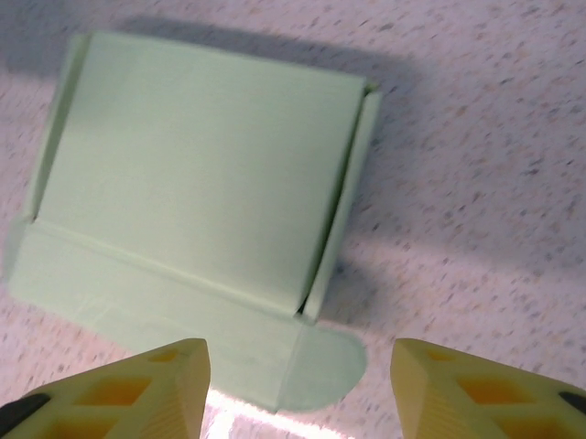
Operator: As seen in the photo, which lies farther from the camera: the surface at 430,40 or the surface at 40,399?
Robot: surface at 430,40
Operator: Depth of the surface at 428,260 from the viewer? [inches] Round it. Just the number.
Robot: 7
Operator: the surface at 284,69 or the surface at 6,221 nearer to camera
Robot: surface at 284,69
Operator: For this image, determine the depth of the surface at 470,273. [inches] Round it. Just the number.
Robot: 7
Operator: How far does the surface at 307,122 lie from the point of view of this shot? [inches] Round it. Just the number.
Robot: 6
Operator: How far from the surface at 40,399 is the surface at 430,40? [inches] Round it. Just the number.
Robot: 8
